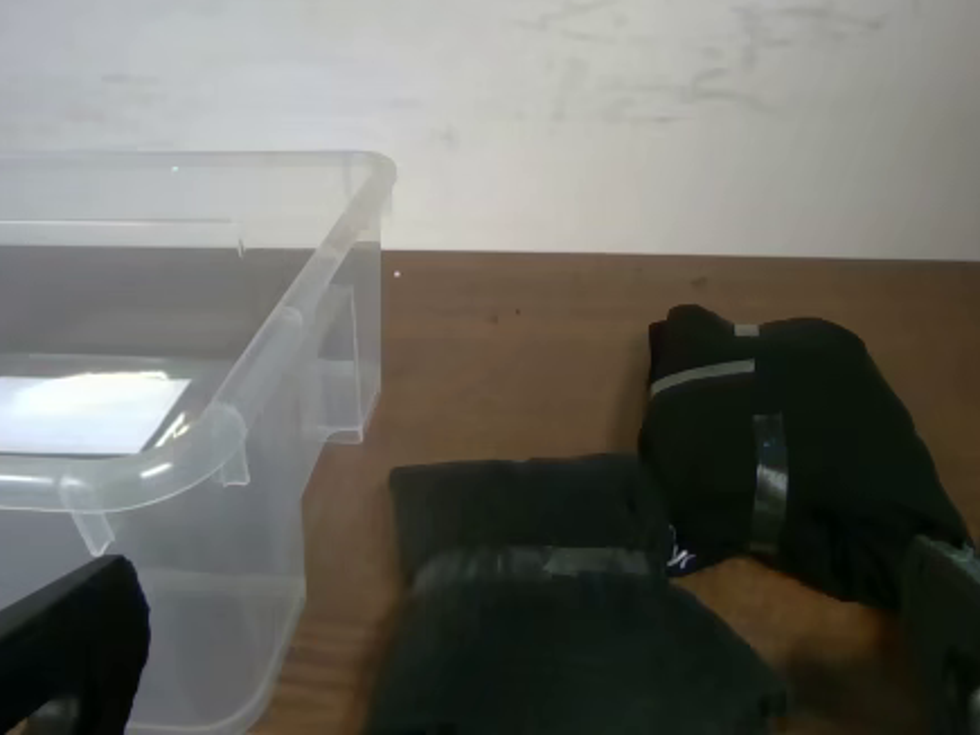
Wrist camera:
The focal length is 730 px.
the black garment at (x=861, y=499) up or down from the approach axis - down
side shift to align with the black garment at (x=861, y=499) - 148 mm to the right
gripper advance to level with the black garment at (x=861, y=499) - 167 mm
